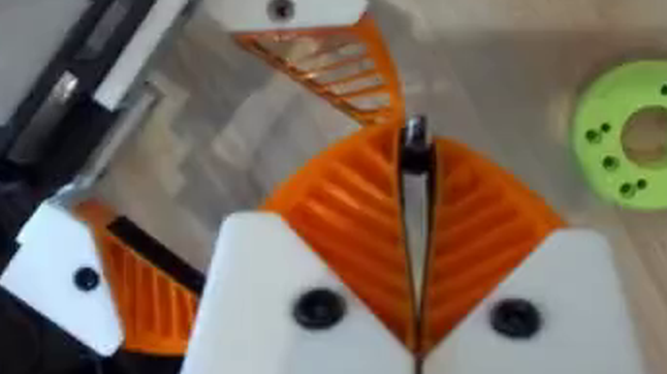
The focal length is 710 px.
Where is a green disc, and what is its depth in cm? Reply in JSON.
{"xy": [658, 183], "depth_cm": 41.3}
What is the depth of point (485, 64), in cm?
42.9
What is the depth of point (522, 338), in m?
0.134
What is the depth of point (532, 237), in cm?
16.4
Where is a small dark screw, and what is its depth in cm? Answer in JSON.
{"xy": [516, 314], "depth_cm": 13.9}
